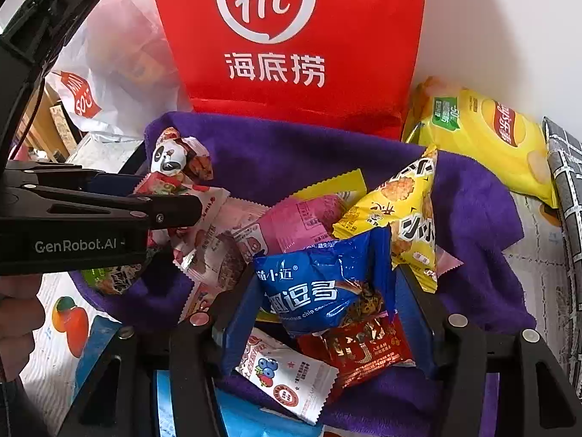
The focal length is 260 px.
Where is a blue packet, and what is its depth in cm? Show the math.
Location: (312, 285)
Opposite edges: (267, 299), (391, 269)
Size in the image = sqrt((391 - 267)^2 + (299 - 269)^2) = 128 px
Real size: about 5.5 cm
Distance = focal length * real size / size in the image = 260 * 5.5 / 128 = 11.2 cm
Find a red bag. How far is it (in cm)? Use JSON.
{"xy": [291, 15], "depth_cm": 15.0}
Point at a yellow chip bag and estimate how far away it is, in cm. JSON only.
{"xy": [400, 204], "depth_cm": 13.4}
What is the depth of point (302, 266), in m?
0.103
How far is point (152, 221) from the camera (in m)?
0.108
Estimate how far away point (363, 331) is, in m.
0.138
